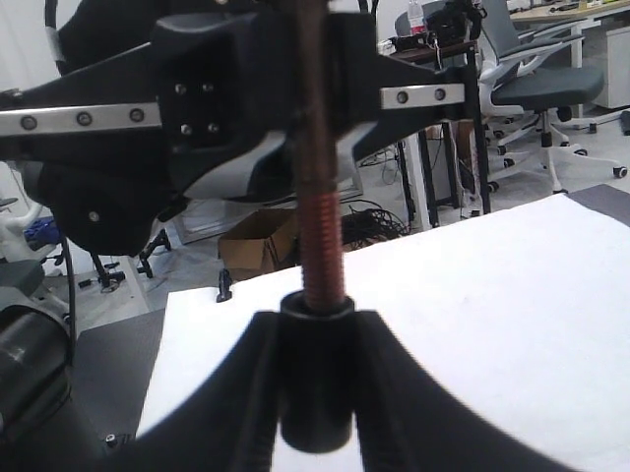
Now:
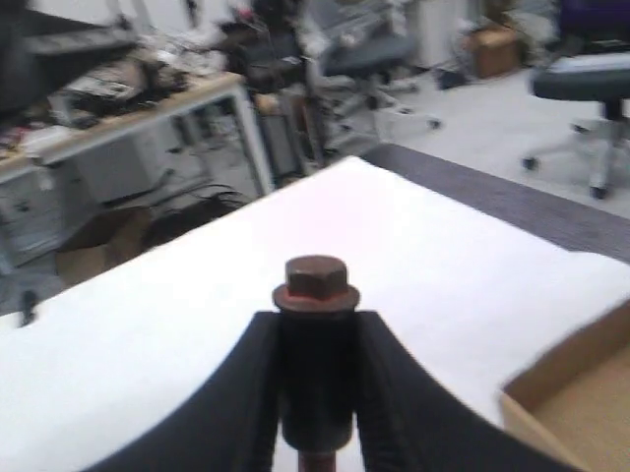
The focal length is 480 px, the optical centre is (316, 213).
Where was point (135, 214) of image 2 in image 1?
[291, 217]
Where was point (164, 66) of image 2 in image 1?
hidden
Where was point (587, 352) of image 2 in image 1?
out of view
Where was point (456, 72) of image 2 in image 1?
out of view
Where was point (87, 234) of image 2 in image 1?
[246, 227]
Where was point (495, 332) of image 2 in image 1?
out of view
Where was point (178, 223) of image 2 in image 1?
hidden
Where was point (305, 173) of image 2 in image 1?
[461, 204]
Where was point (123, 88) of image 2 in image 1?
hidden
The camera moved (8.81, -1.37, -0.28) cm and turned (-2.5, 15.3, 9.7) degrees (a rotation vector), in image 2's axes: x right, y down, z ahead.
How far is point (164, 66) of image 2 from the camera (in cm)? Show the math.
In image 1: hidden, so can't triangulate
Estimated depth: about 181.9 cm
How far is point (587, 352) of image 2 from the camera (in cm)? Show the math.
In image 1: out of view, so can't triangulate
Estimated depth: about 34.4 cm
